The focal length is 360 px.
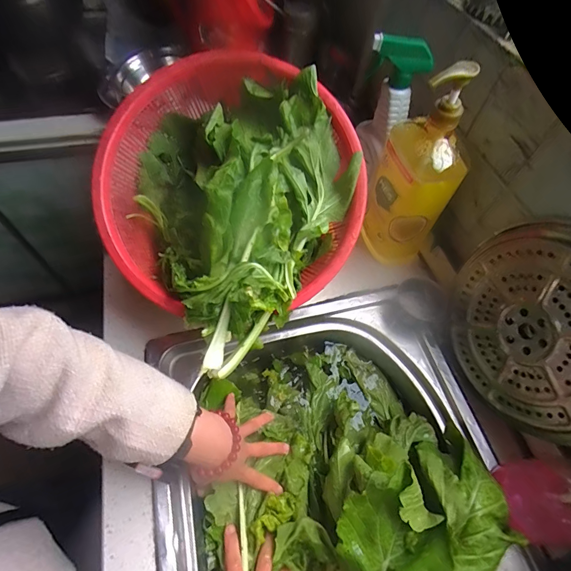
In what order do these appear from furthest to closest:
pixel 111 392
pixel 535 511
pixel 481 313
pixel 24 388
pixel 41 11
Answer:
pixel 41 11
pixel 481 313
pixel 535 511
pixel 111 392
pixel 24 388

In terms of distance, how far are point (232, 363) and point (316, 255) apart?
0.601 ft

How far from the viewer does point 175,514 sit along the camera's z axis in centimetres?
41.1

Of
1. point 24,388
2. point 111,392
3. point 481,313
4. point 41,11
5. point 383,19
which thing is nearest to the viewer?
point 24,388

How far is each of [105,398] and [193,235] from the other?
9.54 inches

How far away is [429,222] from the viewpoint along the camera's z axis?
0.54 m

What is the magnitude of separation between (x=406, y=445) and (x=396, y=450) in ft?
0.05

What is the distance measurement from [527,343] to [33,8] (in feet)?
3.41

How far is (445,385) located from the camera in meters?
0.51

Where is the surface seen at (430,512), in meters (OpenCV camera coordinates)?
(0.160, 0.250, 0.394)

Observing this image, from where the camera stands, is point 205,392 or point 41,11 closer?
point 205,392

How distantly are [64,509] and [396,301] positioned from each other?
696mm

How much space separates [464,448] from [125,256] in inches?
18.75

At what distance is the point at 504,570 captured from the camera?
411mm

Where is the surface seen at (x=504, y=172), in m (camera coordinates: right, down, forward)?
(0.277, -0.144, 0.452)

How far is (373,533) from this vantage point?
0.39 m

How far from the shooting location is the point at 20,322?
0.854 feet

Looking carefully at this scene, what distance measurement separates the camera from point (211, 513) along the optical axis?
449 mm

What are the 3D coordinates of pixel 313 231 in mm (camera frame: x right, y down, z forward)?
(32, -63, 415)

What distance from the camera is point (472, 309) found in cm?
49.6

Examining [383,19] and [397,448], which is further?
[383,19]

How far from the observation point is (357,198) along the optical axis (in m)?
0.44

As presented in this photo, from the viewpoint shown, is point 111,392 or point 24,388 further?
point 111,392
